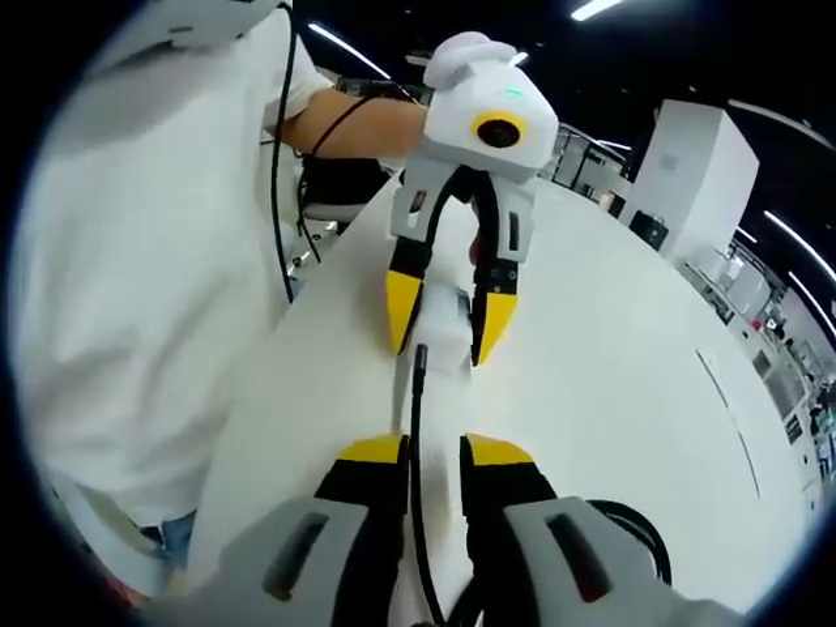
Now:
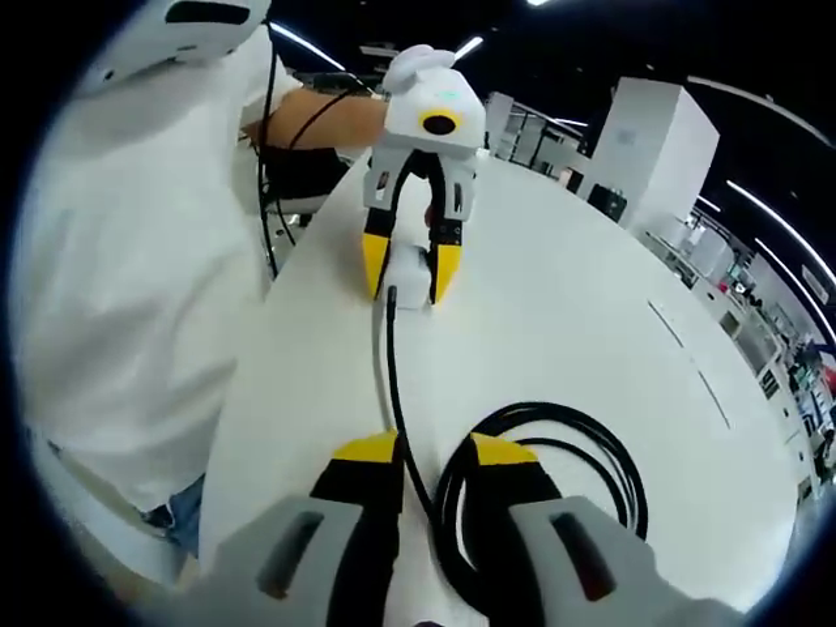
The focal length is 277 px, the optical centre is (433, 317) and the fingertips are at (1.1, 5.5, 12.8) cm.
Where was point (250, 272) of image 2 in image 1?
[258, 298]
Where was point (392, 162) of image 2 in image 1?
[431, 179]
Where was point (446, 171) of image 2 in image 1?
[499, 196]
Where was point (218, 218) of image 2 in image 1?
[226, 231]
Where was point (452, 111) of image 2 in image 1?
[516, 115]
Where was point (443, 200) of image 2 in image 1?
[496, 234]
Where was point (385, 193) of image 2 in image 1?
[420, 219]
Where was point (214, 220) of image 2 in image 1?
[221, 232]
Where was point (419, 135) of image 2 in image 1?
[471, 146]
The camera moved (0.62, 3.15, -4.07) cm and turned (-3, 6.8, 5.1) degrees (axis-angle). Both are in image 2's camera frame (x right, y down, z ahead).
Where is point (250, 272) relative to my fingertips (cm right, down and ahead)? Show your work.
Same point in image 1: (258, 298)
Lens distortion: too large to triangulate
Depth by eye ≈ 19.6 cm
Right of the camera ≈ -15.6 cm
Down from the camera ≈ -3.8 cm
From the fingertips = (right, down, depth) − fingertips = (-15.6, -3.8, 19.6) − (1.1, 5.5, 12.8) = (-16.7, -9.3, 6.8) cm
Would closing now pinch that exact spot? no
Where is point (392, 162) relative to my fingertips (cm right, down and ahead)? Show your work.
Same point in image 1: (431, 179)
Lens distortion: too large to triangulate
Depth by eye ≈ 19.8 cm
Right of the camera ≈ -3.3 cm
Down from the camera ≈ -12.6 cm
From the fingertips = (right, down, depth) − fingertips = (-3.3, -12.6, 19.8) − (1.1, 5.5, 12.8) = (-4.4, -18.1, 7.0) cm
Would closing now pinch that exact spot? no
